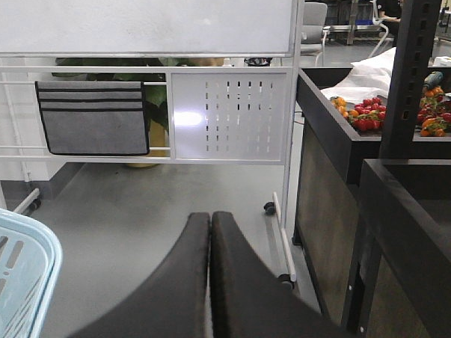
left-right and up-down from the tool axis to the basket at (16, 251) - 21cm left and 19cm down.
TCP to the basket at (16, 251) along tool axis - 25cm.
